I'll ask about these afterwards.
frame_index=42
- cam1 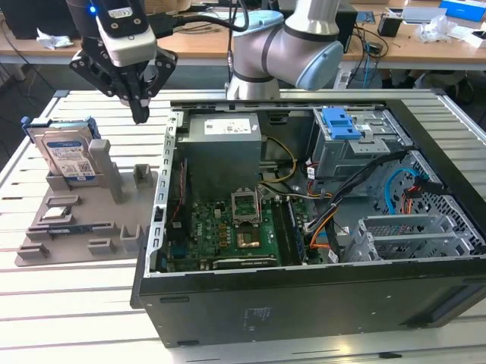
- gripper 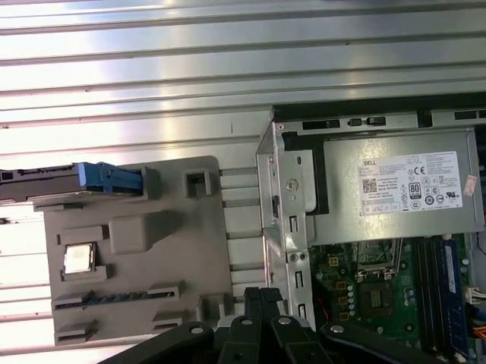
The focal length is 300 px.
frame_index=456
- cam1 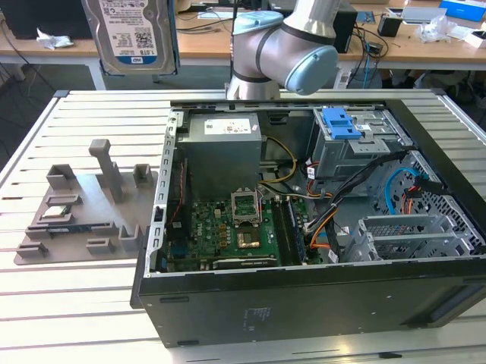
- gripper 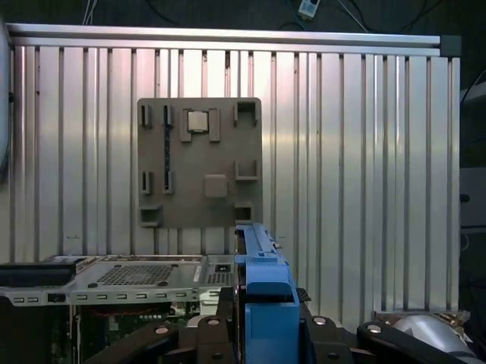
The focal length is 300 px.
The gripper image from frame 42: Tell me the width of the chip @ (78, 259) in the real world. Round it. Close to 3 centimeters.
